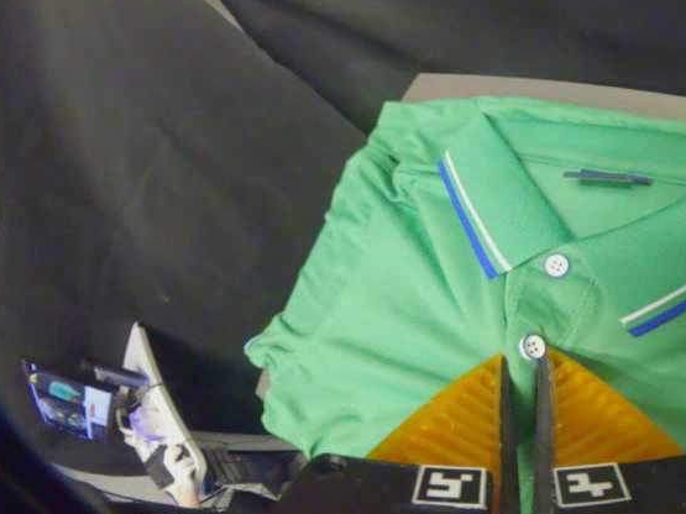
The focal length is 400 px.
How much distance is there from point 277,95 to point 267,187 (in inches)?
9.35

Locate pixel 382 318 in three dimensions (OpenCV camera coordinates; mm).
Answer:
(17, 33, 191)

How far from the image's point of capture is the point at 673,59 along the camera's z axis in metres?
0.358

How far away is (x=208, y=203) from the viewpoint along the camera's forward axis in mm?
859

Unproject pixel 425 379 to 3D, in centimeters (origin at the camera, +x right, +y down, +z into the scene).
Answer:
(3.1, 6.1, 16.4)

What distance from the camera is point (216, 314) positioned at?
913 millimetres

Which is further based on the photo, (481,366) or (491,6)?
(491,6)

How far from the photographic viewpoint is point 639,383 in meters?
0.102

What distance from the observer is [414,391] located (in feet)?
0.542

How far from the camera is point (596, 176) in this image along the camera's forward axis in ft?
0.433

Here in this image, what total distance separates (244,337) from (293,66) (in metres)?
0.729

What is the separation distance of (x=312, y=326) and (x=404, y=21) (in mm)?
636

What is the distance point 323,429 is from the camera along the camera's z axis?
199mm

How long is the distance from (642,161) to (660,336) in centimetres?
8.4

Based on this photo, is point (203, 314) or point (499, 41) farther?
point (203, 314)

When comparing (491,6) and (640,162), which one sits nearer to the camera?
(640,162)

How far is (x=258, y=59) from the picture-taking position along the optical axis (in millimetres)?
786

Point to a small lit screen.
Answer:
(68, 403)
